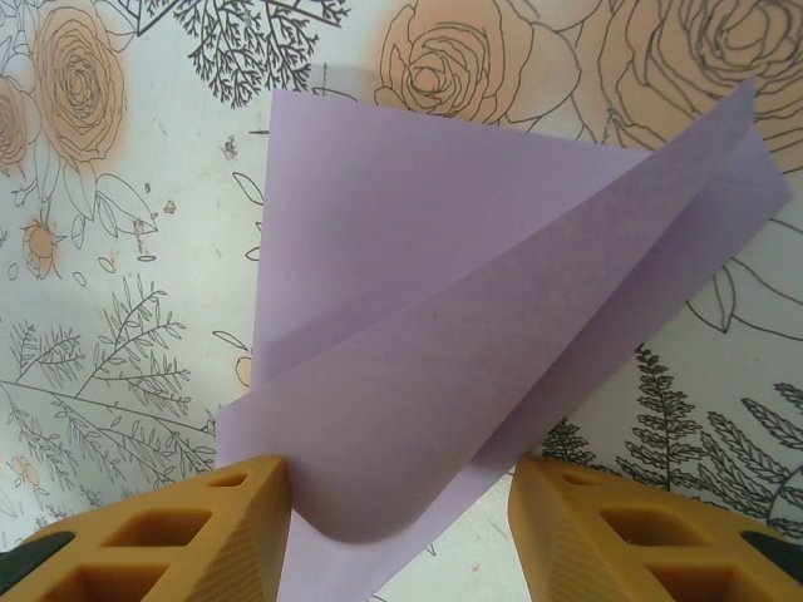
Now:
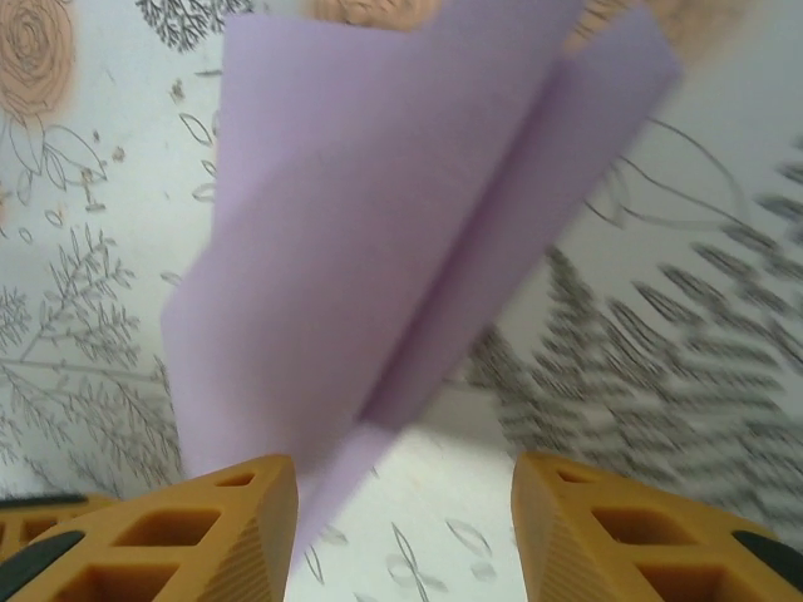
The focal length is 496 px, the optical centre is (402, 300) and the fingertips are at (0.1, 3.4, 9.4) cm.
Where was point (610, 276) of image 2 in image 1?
[711, 387]
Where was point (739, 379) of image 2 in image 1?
out of view
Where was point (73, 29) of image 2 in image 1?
[124, 79]
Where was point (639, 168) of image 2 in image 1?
[756, 273]
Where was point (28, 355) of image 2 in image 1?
[82, 392]
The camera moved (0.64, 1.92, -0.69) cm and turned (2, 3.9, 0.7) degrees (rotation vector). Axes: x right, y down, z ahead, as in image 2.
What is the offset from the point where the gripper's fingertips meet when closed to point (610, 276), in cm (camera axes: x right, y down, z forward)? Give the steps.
In image 1: (711, 387)
Lens distortion: small
Corrected for the turn = (711, 387) rotated by (-2, -3.9, -0.7) degrees = (669, 398)
Shift in y = 398 - 276 = 122 px
Pixels from centre = 398 - 300 = 98 px
Depth = (focal length × move down - pixels from centre × move ahead) / shift = (496 × 1.92 - 98 × (-0.69)) / 122 = (952.32 - (-67.62)) / 122 = 1019.94 / 122 = 8.4 cm
Right of the camera = (x - centre x) × depth / focal length = (610 - 402) × 8.4 / 496 = 3.5 cm
Down from the camera = (y - centre y) × depth / focal length = (276 - 300) × 8.4 / 496 = -0.4 cm
From the fingertips = (right, down, depth) - fingertips = (3.5, -0.4, 8.4) - (0.1, 3.4, 9.4) = (3.4, -3.8, -1.0) cm
Between the fingers? no
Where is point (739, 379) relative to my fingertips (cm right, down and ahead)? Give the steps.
In image 1: out of view, so can't triangulate
Estimated depth ≈ 7.8 cm
Right of the camera = (x - centre x) × depth / focal length = (739 - 402) × 7.8 / 496 = 5.3 cm
Down from the camera = (y - centre y) × depth / focal length = (379 - 300) × 7.8 / 496 = 1.2 cm
From the fingertips = (right, down, depth) - fingertips = (5.3, 1.2, 7.8) - (0.1, 3.4, 9.4) = (5.2, -2.2, -1.6) cm
Between the fingers? no
